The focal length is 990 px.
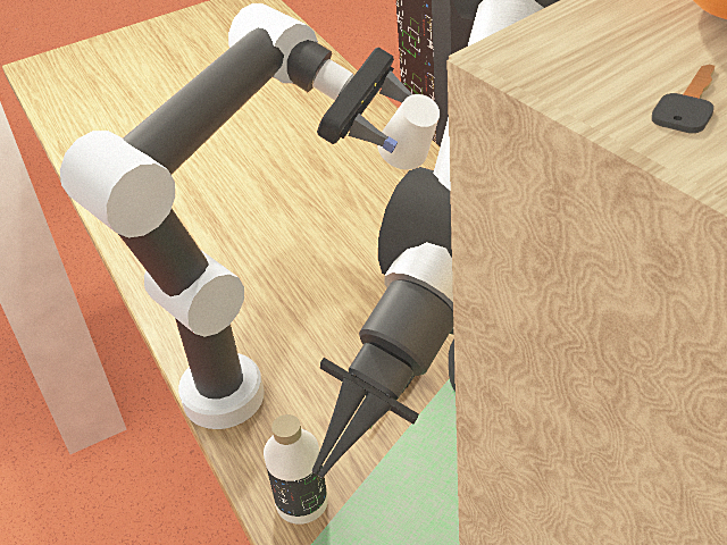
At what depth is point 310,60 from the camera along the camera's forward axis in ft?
4.054

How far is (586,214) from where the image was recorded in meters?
0.484

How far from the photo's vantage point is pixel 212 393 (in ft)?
3.934

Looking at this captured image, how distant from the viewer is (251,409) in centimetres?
121.5

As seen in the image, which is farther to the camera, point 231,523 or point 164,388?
point 164,388

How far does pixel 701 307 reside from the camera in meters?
0.450

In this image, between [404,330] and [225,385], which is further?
[225,385]

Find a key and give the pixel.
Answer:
[686,106]

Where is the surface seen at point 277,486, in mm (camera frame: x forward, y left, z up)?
(1068, 92, -230)

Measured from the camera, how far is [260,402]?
1232mm

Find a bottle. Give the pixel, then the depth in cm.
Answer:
[294,471], 104.3 cm

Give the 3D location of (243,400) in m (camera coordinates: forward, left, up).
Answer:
(1.201, 0.145, -0.155)

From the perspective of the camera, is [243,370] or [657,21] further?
[243,370]

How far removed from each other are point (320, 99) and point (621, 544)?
48.98 inches

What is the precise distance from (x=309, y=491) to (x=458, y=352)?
0.463 meters

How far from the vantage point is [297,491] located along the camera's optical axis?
41.93 inches

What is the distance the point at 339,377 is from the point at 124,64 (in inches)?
48.06

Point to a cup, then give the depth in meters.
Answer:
[411,132], 1.223 meters

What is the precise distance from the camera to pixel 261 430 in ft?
3.965

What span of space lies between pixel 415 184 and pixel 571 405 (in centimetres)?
34.8
